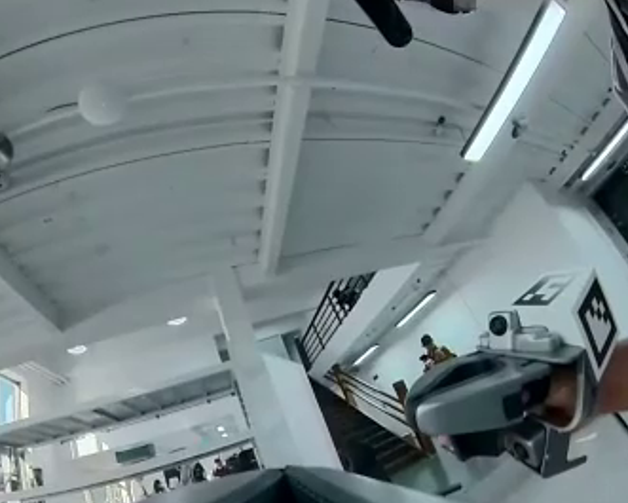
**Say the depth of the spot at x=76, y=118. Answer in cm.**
Approximately 122.4 cm

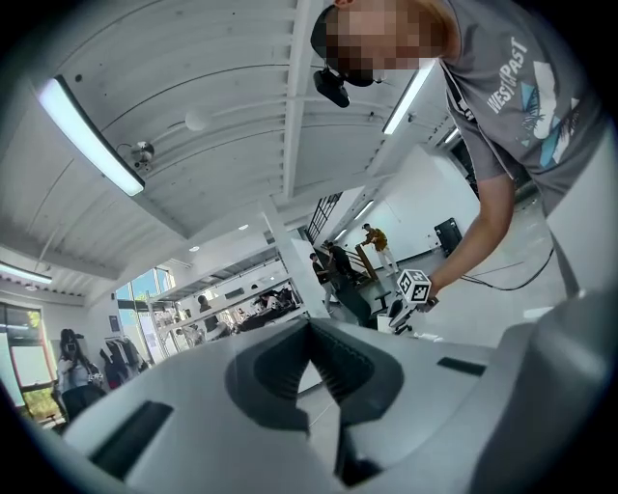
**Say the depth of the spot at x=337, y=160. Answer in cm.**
Approximately 259.7 cm

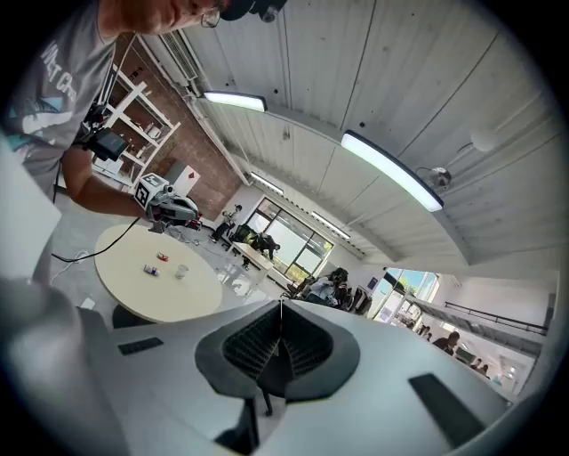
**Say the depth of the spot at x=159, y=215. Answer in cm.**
Approximately 30.2 cm

